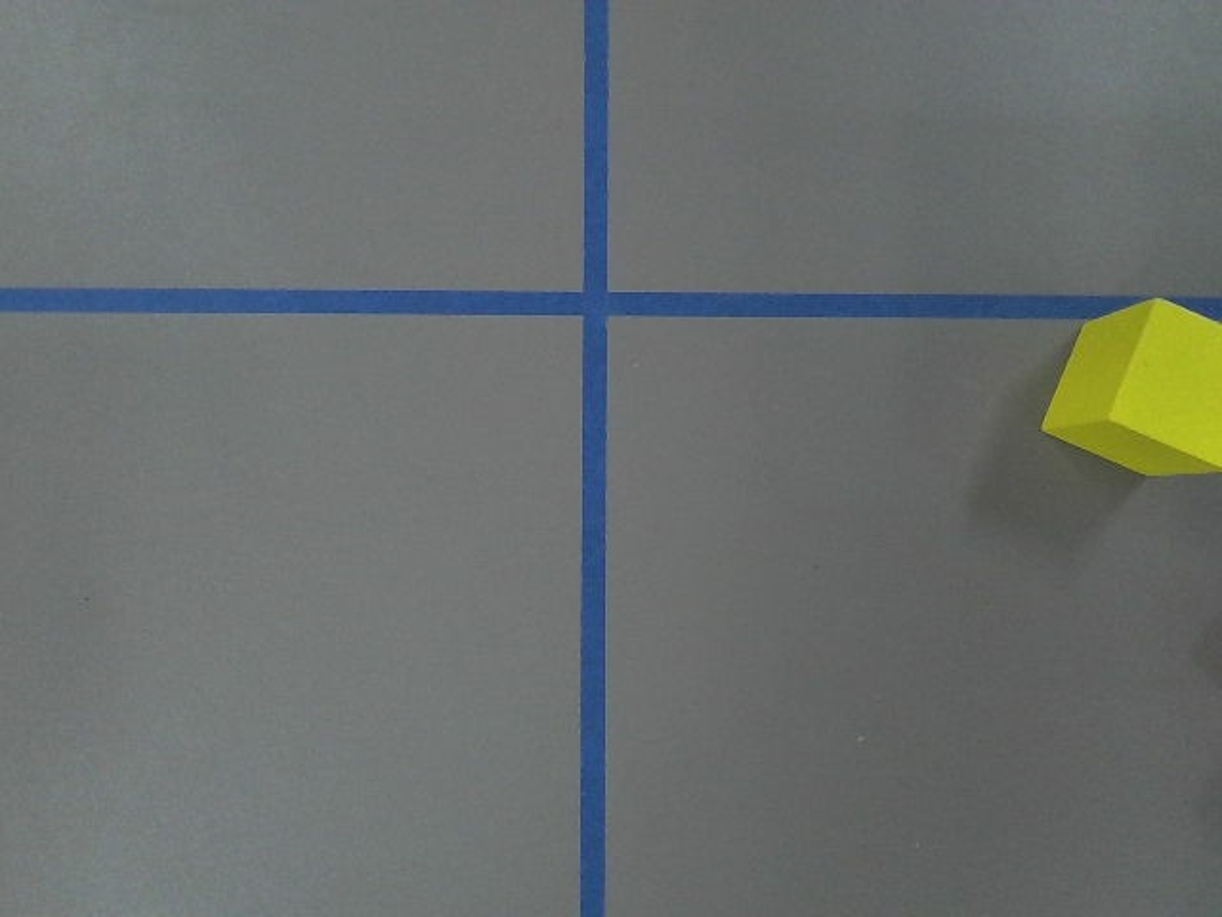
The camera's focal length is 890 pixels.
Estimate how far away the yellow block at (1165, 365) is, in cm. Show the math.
Real size ≈ 6.5 cm
Edges: (1124, 464), (1188, 311)
Size in the image = √((1188 - 1124)² + (464 - 311)²) = 166 px
Distance from the camera = focal length · real size / size in the image = 890 · 6.5 / 166 = 34.8 cm
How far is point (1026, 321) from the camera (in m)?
0.370
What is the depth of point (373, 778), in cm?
36.2
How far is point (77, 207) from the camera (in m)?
0.366
